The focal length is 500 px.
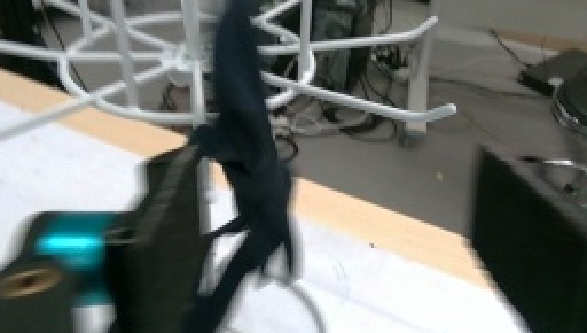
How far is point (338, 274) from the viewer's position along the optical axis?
1.222 ft

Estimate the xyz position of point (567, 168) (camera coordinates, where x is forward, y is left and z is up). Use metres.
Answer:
(1.401, -0.767, -0.006)

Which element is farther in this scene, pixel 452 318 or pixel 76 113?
pixel 76 113

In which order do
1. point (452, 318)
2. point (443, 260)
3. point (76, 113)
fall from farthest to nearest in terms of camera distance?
point (76, 113), point (443, 260), point (452, 318)

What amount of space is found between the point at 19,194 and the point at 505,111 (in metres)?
1.734

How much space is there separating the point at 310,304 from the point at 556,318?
28.1 cm

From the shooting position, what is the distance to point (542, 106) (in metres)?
1.851

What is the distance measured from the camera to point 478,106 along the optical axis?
1828mm

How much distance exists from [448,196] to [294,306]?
3.822 feet

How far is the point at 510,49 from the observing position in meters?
2.209

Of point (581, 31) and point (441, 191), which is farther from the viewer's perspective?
point (581, 31)

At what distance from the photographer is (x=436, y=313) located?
1.149 ft

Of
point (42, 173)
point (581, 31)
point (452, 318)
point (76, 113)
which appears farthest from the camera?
point (581, 31)

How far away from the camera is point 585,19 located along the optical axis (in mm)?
1574

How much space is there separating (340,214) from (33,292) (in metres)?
0.393

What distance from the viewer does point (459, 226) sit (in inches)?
52.47

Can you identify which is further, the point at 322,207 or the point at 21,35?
the point at 21,35

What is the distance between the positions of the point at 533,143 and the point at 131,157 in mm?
1520

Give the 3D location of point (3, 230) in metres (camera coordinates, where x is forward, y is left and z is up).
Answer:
(0.392, 0.232, -0.051)

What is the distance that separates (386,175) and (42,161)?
114.5 cm

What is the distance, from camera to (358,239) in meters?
0.402

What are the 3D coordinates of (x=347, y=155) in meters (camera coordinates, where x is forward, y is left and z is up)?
(1.558, -0.167, 0.036)

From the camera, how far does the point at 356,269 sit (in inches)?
14.86
